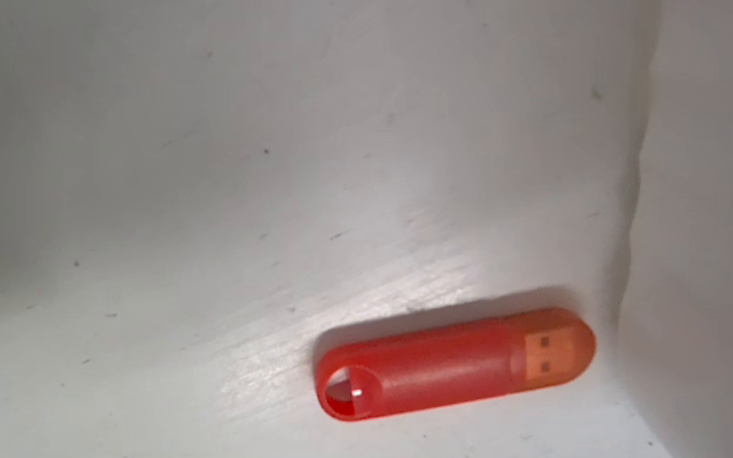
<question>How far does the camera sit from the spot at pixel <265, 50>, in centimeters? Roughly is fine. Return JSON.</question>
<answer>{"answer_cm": 12}</answer>
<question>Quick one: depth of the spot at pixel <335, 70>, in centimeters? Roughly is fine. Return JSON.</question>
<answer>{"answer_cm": 12}</answer>
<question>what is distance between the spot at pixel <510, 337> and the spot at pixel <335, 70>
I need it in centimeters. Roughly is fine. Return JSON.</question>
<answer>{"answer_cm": 7}</answer>
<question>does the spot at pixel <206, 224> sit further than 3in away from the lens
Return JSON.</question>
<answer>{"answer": true}</answer>
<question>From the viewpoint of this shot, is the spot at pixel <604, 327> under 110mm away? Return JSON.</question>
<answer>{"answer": false}</answer>
